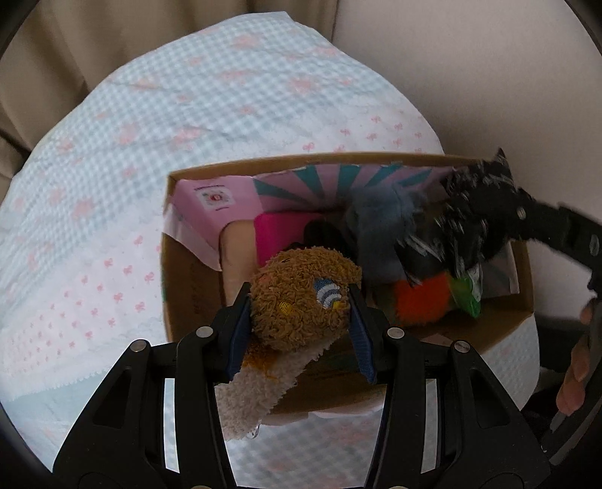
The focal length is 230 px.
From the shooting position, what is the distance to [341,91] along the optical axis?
1.053 feet

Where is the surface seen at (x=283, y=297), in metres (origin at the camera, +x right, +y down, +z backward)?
(-0.009, 0.027, -0.100)

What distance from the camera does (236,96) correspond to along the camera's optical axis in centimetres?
30.8

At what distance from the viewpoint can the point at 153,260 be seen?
241 mm

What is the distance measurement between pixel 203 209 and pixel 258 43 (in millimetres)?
386

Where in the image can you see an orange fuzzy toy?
(421, 300)

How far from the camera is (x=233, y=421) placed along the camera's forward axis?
9.1 centimetres

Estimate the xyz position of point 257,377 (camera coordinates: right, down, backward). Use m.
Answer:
(-0.022, 0.069, -0.097)

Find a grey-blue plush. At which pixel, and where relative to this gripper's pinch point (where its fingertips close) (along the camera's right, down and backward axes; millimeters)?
[379, 225], offset (58, -42, -37)

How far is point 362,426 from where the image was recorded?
18.0 cm

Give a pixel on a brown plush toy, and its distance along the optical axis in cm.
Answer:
(301, 300), 10.0 cm

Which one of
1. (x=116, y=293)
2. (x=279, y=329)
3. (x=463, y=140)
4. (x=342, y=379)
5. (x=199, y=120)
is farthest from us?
(x=463, y=140)

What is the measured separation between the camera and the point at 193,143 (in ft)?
0.930

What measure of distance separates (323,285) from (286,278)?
1.7 cm

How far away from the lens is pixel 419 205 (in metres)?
0.177

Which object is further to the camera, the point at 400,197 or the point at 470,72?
the point at 470,72

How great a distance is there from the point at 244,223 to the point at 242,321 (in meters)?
0.152

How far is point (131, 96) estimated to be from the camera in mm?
283

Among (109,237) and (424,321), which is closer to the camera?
(424,321)

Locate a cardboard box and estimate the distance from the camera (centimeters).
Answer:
(187, 286), 15.8 centimeters

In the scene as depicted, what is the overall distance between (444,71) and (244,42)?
39.5 centimetres
